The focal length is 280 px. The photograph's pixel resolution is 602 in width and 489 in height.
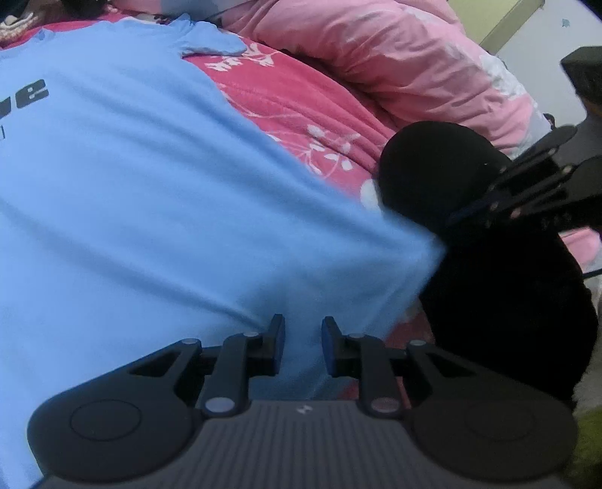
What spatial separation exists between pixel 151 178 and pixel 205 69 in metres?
0.185

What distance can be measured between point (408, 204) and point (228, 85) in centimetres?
21.9

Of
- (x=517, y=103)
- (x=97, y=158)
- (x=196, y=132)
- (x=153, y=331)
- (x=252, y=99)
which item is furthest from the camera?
(x=517, y=103)

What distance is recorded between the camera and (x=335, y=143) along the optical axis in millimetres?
280

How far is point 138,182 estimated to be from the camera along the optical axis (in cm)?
14.8

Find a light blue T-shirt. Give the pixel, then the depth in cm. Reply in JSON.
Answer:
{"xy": [151, 196], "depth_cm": 14.8}

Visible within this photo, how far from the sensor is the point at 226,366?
7.5 centimetres

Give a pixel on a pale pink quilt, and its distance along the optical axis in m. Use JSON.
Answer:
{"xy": [395, 64], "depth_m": 0.319}

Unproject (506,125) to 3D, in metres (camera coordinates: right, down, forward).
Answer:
(0.306, -0.183, 0.306)

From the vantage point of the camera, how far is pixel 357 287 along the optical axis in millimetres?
178

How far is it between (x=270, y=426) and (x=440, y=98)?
0.423m

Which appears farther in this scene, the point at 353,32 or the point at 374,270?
the point at 353,32

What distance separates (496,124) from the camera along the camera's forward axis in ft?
1.014

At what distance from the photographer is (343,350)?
96 millimetres

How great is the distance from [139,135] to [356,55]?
1.067 ft

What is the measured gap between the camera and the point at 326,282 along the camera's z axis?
0.172 meters

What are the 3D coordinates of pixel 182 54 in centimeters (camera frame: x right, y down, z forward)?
(-13.6, -22.4, 24.8)

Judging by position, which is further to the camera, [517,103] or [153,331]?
[517,103]

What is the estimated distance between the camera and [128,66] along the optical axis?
7.72 inches
